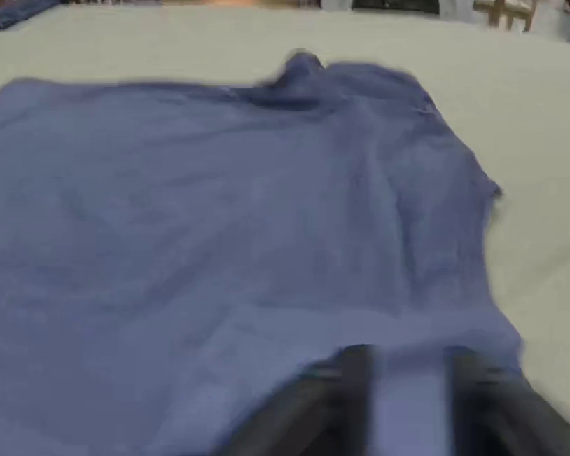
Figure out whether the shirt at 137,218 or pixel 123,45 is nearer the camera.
The shirt at 137,218, by the look of it.
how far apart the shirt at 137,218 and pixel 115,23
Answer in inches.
I get 29.2in.
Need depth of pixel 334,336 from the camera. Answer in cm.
Pixel 334,336 sits about 22.2cm away.
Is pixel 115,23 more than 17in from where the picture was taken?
Yes
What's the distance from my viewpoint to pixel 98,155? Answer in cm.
Pixel 98,155 sits about 37.8cm away.
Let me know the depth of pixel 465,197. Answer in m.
0.305m, roughly.
